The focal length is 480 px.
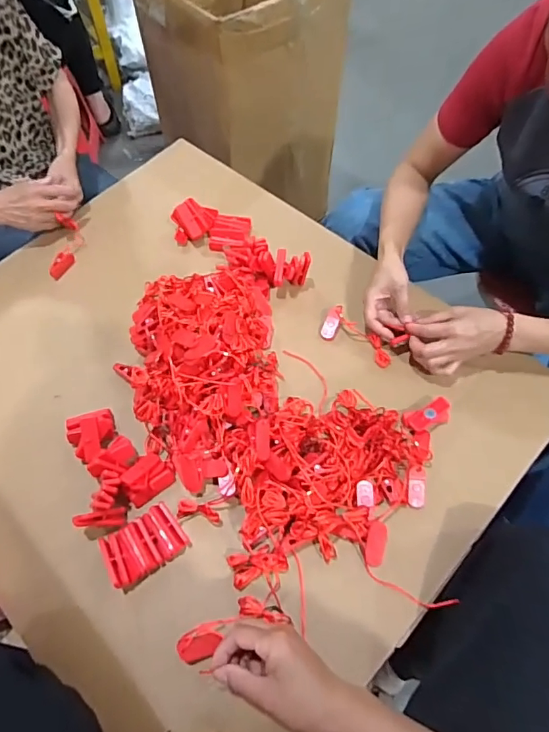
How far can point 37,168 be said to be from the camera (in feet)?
3.025

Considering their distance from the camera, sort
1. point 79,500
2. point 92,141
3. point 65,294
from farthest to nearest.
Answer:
1. point 92,141
2. point 65,294
3. point 79,500

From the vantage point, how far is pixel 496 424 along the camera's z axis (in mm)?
785

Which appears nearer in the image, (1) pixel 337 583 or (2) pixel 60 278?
(1) pixel 337 583

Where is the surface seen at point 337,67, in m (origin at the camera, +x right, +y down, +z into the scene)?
(0.134, -0.646, 1.044)

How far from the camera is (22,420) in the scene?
25.38 inches

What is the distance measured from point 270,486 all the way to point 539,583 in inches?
11.56

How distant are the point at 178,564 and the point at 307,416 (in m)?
0.241

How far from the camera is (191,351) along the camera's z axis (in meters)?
0.596

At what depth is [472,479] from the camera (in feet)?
2.708

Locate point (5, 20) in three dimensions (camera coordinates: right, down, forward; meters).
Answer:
(-0.472, -0.605, 0.811)

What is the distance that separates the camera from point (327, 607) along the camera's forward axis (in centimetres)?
54.1

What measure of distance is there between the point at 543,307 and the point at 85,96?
155.3 centimetres

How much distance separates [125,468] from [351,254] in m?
0.488

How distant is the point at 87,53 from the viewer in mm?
1551

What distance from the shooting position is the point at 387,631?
0.532 meters

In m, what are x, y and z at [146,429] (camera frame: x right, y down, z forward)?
(-0.176, 0.086, 0.643)

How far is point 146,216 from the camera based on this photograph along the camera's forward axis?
83.5cm

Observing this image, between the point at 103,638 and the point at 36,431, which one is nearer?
the point at 103,638

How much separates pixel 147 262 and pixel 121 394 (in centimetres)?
24.6

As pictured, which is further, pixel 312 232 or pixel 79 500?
pixel 312 232

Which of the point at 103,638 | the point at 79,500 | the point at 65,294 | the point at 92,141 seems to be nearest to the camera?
the point at 103,638

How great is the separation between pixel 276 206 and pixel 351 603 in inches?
24.75
